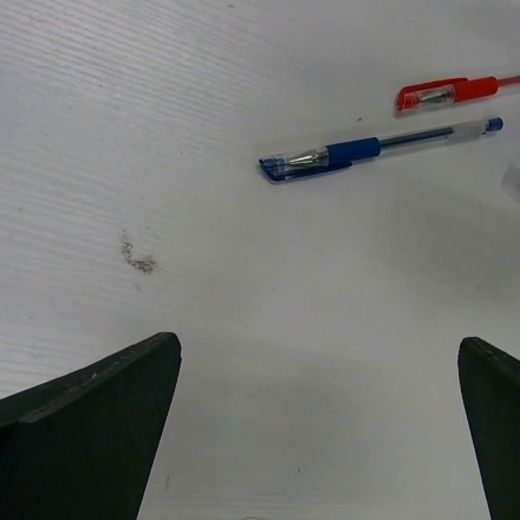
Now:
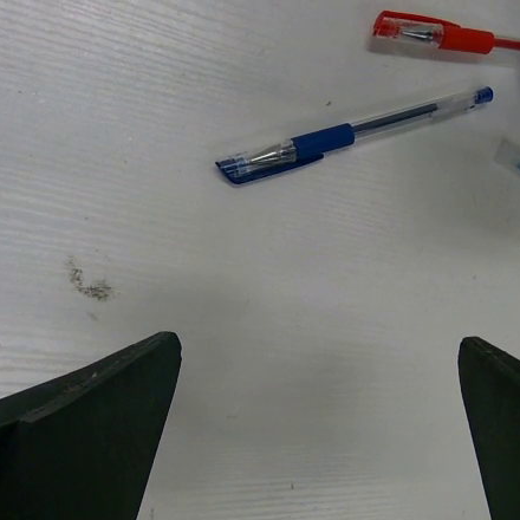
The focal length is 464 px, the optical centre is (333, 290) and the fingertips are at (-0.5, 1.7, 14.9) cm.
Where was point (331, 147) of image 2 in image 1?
[359, 156]
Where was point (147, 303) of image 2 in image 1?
[185, 280]
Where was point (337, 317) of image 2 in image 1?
[351, 312]
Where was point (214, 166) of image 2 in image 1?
[257, 163]
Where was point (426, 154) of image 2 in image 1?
[441, 171]
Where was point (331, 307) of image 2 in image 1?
[346, 302]
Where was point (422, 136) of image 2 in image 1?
[439, 155]
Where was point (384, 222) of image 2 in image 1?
[401, 229]
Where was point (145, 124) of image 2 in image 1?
[202, 122]
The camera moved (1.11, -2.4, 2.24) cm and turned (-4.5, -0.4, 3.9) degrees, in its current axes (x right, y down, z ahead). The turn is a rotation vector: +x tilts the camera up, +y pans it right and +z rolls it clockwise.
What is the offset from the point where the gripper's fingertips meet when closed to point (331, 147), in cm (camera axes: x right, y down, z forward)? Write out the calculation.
Same point in image 1: (359, 156)
Lens distortion: small
With the camera's turn undone = (359, 156) rotated by (4.5, 0.4, -3.9) degrees = (352, 114)
Shift in y = 114 - 147 = -33 px
Pixels from centre = 114 - 290 = -176 px
Depth = (focal length × move down - pixels from centre × move ahead) / shift = (464 × (-2.4) - (-176) × 2.24) / (-33) = (-1113.6 - (-394.24)) / (-33) = -719.36 / (-33) = 21.8 cm
Right of the camera = (x - centre x) × depth / focal length = (331 - 333) × 21.8 / 464 = -0.1 cm
Down from the camera = (y - centre y) × depth / focal length = (147 - 290) × 21.8 / 464 = -6.7 cm
From the fingertips = (right, down, depth) - fingertips = (-0.1, -6.7, 21.8) - (-0.5, 1.7, 14.9) = (0.4, -8.4, 6.9) cm
Would closing now pinch that exact spot? no
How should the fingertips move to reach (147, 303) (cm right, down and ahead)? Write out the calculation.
Same point in image 1: (185, 280)
Lens distortion: small
With the camera's turn undone = (185, 280) rotated by (4.5, 0.4, -3.9) degrees = (186, 254)
Shift in y = 254 - 303 = -49 px
Pixels from centre = 254 - 290 = -36 px
Depth = (focal length × move down - pixels from centre × move ahead) / shift = (464 × (-2.4) - (-36) × 2.24) / (-49) = (-1113.6 - (-80.64)) / (-49) = -1032.96 / (-49) = 21.1 cm
Right of the camera = (x - centre x) × depth / focal length = (147 - 333) × 21.1 / 464 = -8.5 cm
Down from the camera = (y - centre y) × depth / focal length = (303 - 290) × 21.1 / 464 = 0.6 cm
From the fingertips = (right, down, depth) - fingertips = (-8.5, 0.6, 21.1) - (-0.5, 1.7, 14.9) = (-8.0, -1.1, 6.2) cm
Would closing now pinch that exact spot? no
